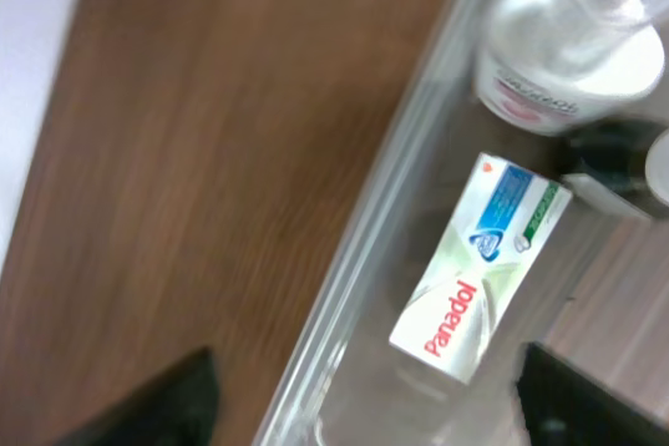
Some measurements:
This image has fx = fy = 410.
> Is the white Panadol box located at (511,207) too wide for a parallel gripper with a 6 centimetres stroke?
No.
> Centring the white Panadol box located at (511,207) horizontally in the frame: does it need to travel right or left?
Left.
